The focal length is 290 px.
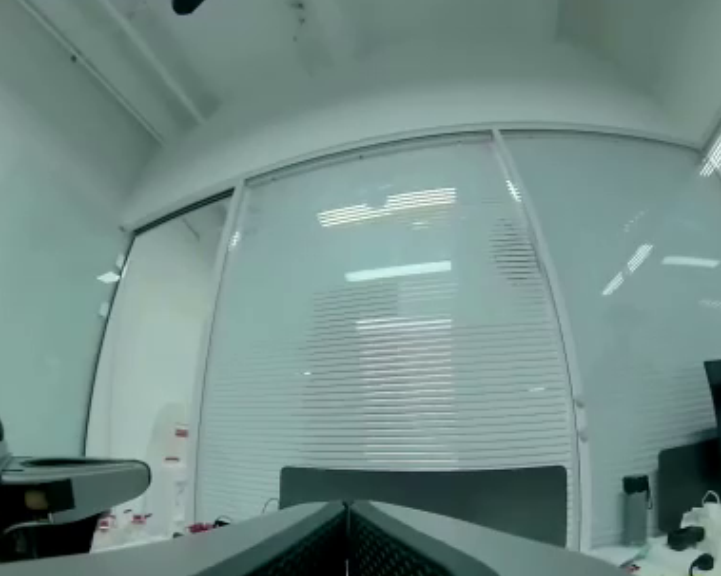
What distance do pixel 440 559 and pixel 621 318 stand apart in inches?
39.00

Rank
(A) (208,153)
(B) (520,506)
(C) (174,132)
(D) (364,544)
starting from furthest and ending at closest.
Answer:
(C) (174,132) > (A) (208,153) > (B) (520,506) > (D) (364,544)

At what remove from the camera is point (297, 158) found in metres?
1.349

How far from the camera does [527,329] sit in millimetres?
762

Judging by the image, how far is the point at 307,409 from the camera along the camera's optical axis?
795 mm

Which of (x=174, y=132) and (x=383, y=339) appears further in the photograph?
(x=174, y=132)

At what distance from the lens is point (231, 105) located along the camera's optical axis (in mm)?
1977

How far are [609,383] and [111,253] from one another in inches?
93.31

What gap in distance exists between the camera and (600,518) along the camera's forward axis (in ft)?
1.464

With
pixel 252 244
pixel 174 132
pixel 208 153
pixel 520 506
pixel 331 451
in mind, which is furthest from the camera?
pixel 174 132

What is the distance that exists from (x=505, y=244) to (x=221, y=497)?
49.19 inches

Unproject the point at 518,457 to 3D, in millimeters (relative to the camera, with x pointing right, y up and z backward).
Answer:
(411, -411, -594)

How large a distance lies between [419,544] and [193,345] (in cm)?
130.1

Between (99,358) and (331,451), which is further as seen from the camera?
(99,358)

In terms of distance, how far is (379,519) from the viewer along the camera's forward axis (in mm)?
74

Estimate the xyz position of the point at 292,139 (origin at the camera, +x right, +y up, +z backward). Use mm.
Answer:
(-343, 776, -1458)

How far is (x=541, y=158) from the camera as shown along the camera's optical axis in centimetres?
105.8

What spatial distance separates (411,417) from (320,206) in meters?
0.909

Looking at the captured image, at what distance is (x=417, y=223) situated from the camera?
105.1cm

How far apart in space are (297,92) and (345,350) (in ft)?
5.769

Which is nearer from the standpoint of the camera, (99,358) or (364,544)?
(364,544)

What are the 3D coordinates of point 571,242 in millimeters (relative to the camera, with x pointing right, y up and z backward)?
(688, 180, -852)

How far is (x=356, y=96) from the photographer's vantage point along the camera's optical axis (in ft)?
5.066
